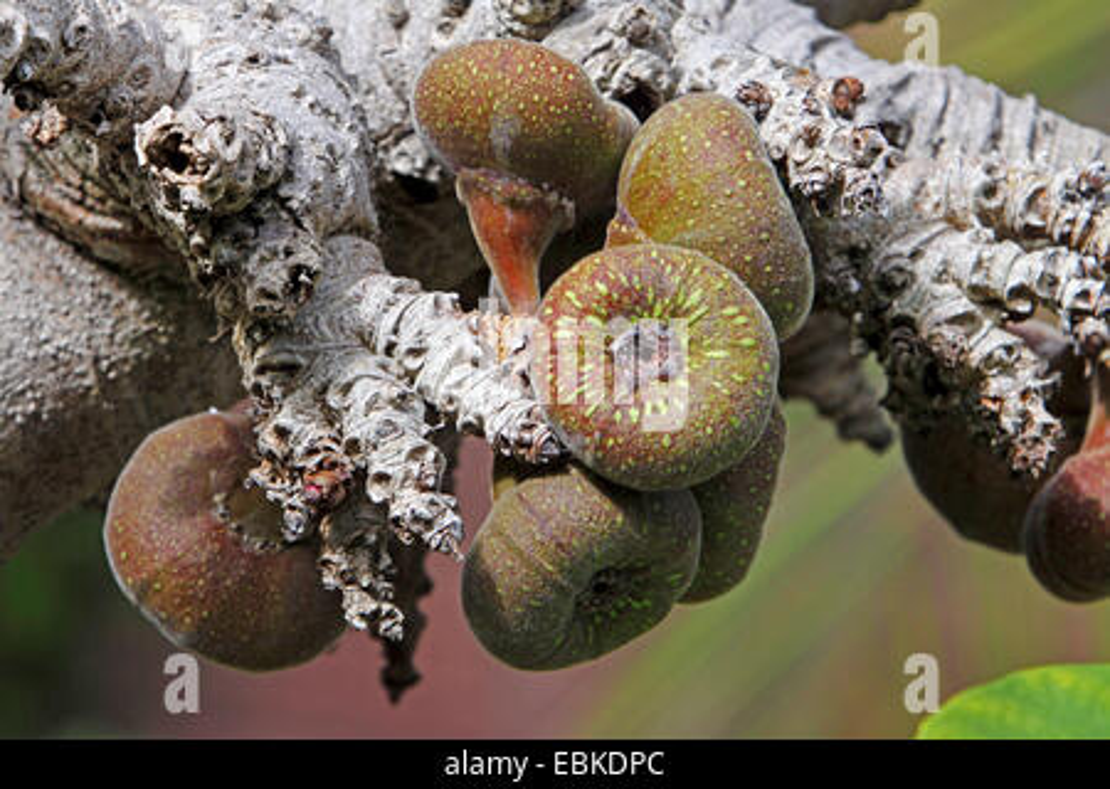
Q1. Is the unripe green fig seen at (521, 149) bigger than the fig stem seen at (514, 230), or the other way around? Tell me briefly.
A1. Looks like the unripe green fig.

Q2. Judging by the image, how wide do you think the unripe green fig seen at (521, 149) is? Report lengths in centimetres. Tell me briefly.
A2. That'd be about 3.3 cm.

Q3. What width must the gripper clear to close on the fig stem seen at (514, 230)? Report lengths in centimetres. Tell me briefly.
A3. Roughly 1.8 cm.

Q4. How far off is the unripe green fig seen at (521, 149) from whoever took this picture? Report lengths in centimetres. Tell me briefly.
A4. 35.0 cm or so.

